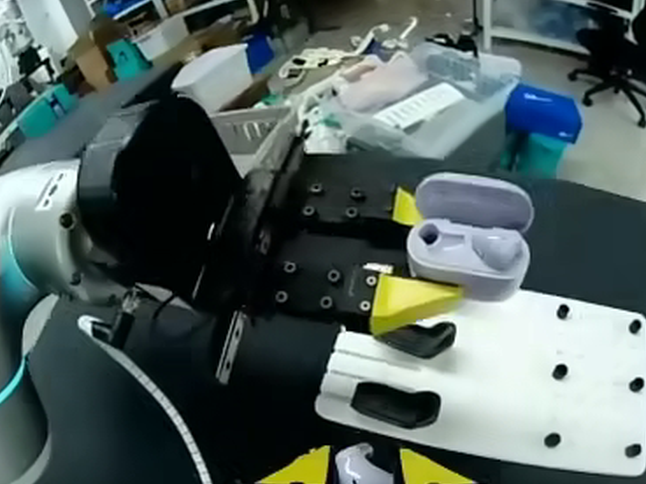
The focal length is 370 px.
- which is deeper the surface at (264, 177) or the white board near (571, 379)
= white board near (571, 379)
- Need to know how much deeper the surface at (506, 16) is than the surface at (534, 372). Give it in m. Just the number.
= 2.093
- Can you measure the white board near (571, 379) to the surface at (534, 372)? Give it in m. Just the number.
= 0.035
- Can you tell how far the surface at (304, 377) is from the camera? Give it in m. Just the number.
= 0.319
- Which sits closer to the camera, the surface at (313, 78) or the surface at (502, 227), in this frame?
= surface at (502, 227)
- How far is the surface at (380, 20) from me, looking through this camera? Give it in m. Just the number.
= 3.355
